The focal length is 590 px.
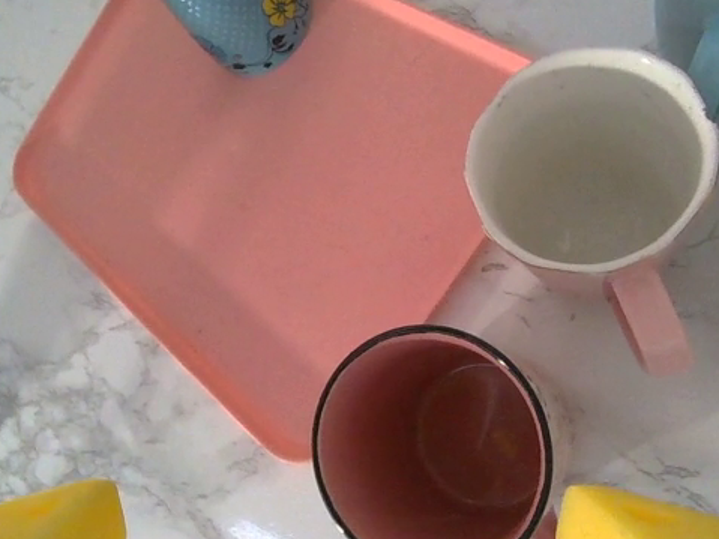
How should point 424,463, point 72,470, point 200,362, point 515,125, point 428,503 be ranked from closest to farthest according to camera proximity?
point 515,125 → point 428,503 → point 424,463 → point 200,362 → point 72,470

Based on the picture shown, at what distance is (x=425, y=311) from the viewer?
1.095ft

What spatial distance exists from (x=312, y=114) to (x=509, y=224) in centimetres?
19.2

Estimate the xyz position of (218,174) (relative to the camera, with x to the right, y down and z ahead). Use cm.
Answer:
(-9.9, -6.6, 41.3)

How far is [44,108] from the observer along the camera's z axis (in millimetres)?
489

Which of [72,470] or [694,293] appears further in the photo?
[72,470]

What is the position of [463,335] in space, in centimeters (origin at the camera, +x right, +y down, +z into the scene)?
(3.6, 2.3, 20.7)

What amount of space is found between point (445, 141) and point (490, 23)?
7.8cm

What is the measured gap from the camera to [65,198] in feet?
1.542

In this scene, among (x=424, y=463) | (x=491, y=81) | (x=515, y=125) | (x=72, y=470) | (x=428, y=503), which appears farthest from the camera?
(x=72, y=470)

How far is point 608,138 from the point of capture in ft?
0.860

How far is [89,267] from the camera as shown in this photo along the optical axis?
0.434m

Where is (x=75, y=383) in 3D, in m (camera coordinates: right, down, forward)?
(-0.212, 0.085, 0.431)

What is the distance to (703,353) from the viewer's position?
28.0 centimetres

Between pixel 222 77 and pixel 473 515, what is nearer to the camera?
pixel 473 515

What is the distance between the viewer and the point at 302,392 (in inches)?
13.90

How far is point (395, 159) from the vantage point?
1.183 ft

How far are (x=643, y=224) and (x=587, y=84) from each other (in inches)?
3.76

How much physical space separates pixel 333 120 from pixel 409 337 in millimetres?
209

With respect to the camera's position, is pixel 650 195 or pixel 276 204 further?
pixel 276 204

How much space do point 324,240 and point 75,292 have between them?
0.218 m

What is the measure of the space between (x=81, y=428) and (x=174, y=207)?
175 mm

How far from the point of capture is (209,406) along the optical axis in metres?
0.380
